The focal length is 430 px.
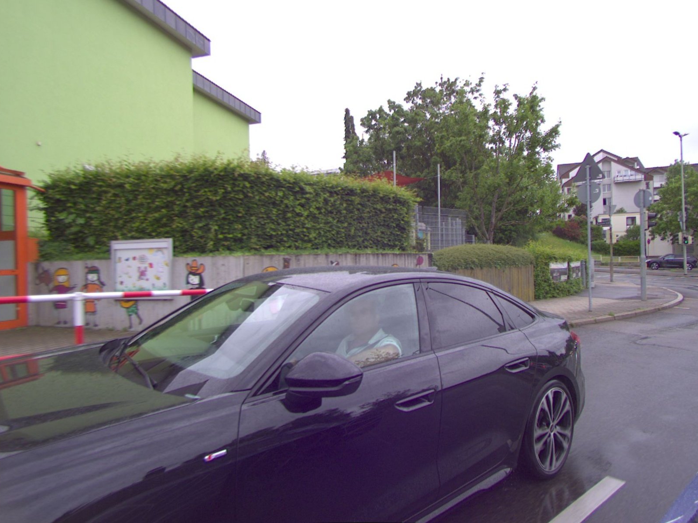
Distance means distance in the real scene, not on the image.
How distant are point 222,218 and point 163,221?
1.31 metres

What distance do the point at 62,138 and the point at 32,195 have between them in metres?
4.82

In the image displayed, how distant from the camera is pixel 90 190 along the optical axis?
933cm

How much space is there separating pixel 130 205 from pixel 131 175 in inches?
22.7

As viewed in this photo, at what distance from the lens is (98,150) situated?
48.9ft

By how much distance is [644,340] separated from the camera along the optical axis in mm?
7741

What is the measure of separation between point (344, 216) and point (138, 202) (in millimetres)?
4421

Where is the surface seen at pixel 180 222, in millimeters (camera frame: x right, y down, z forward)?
(-3311, -756, 8669)

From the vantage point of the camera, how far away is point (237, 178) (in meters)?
8.48

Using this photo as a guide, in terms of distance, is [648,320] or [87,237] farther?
[648,320]

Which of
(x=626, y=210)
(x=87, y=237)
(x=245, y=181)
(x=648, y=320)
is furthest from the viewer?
(x=626, y=210)

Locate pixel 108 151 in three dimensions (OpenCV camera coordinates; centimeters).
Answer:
(-833, -367, 1533)

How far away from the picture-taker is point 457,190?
31.3 metres

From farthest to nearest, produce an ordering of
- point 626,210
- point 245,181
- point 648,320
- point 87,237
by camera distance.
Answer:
point 626,210, point 648,320, point 87,237, point 245,181

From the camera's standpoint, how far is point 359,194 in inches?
418

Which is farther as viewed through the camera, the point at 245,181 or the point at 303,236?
the point at 303,236

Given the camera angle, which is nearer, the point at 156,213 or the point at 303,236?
the point at 156,213

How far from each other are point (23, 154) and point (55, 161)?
0.92m

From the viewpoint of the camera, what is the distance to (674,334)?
812 cm

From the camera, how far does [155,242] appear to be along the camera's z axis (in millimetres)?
8024

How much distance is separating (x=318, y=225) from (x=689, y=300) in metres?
13.5

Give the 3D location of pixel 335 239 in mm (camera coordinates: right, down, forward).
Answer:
(-325, -492, 10266)

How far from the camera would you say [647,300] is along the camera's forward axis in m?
13.1
